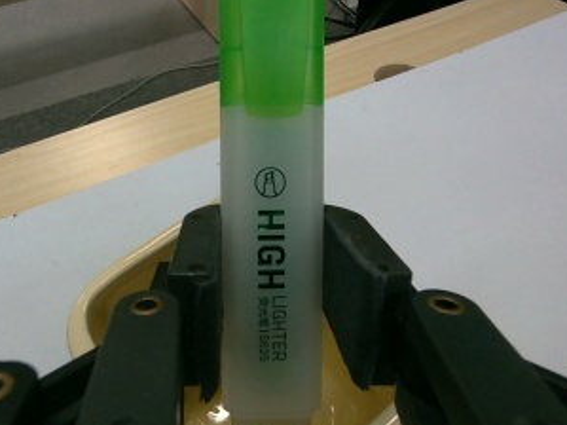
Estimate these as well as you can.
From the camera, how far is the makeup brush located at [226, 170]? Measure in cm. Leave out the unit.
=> Not found
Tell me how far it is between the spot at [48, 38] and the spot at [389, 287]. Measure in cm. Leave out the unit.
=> 204.0
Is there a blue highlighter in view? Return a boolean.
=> False
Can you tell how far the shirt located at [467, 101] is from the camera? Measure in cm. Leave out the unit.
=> Can't see any shirt
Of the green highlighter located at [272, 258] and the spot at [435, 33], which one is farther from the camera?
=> spot at [435, 33]
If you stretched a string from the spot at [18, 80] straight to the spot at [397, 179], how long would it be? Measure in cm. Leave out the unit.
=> 167.4
